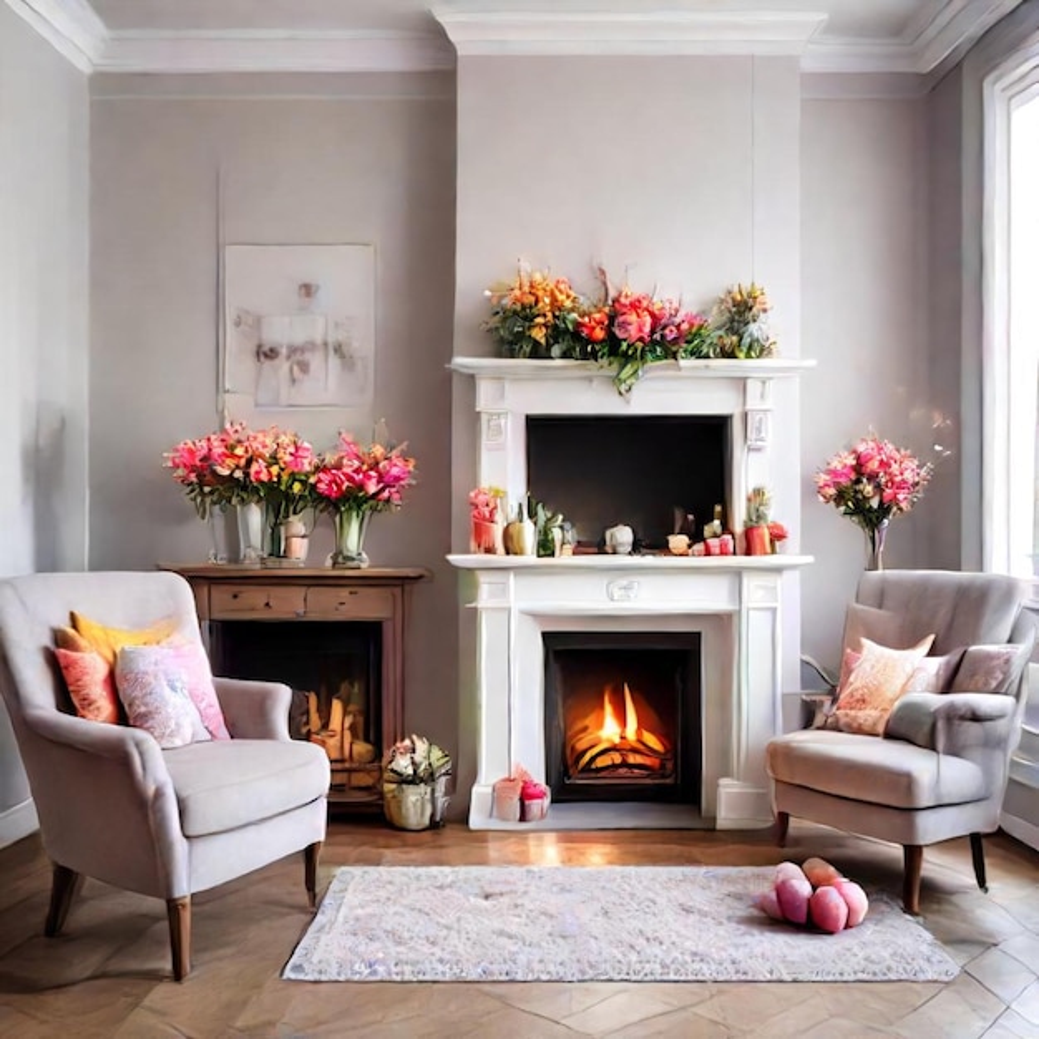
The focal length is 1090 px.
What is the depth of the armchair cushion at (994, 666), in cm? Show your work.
Edge pixels: (950, 691), (1029, 651)
Real size ~ 28.4 cm
Size in pixels = sqrt((1029 - 950)**2 + (691 - 651)**2) = 89 px
Depth = focal length * real size / size in pixels = 1090 * 28.4 / 89 = 347.8 cm
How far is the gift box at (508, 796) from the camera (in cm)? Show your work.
Edge pixels: (507, 776), (506, 822)
Real size ~ 17.6 cm
Size in pixels = sqrt((507 - 506)**2 + (822 - 776)**2) = 46 px
Depth = focal length * real size / size in pixels = 1090 * 17.6 / 46 = 417.0 cm
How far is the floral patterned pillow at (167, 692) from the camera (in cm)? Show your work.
Edge pixels: (133, 646), (177, 748)
Real size ~ 32.1 cm
Size in pixels = sqrt((177 - 133)**2 + (748 - 646)**2) = 111 px
Depth = focal length * real size / size in pixels = 1090 * 32.1 / 111 = 315.2 cm
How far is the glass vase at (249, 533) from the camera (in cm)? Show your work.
Edge pixels: (248, 503), (252, 563)
Real size ~ 24.6 cm
Size in pixels = sqrt((252 - 248)**2 + (563 - 503)**2) = 60 px
Depth = focal length * real size / size in pixels = 1090 * 24.6 / 60 = 446.9 cm
